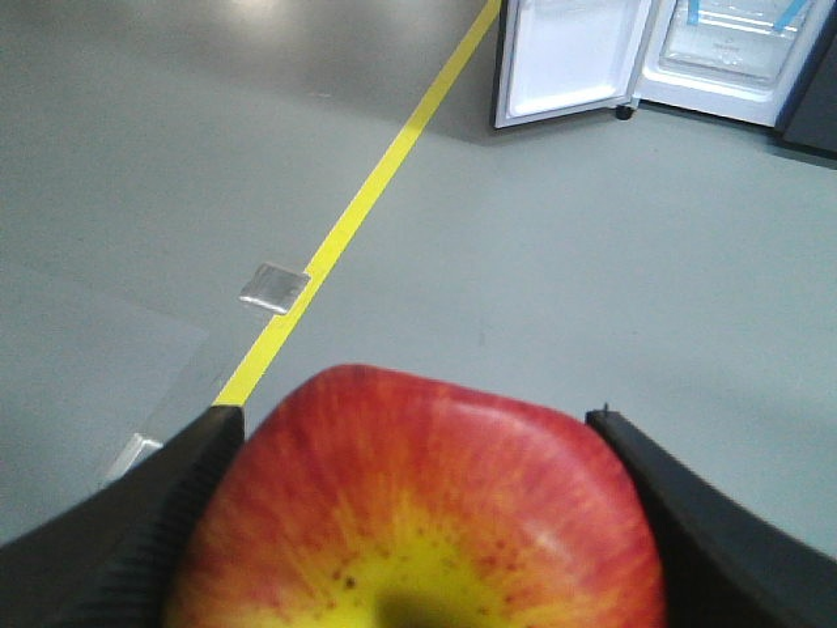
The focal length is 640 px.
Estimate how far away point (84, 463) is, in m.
1.178
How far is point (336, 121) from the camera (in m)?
1.816
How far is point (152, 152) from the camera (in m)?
1.742
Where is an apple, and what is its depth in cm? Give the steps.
Pixel: (394, 500)
Edges: (213, 496), (636, 496)
Size in the image = 636 - 213 = 423 px
Real size: about 6.1 cm
Depth = focal length * real size / size in the image = 640 * 6.1 / 423 = 9.2 cm
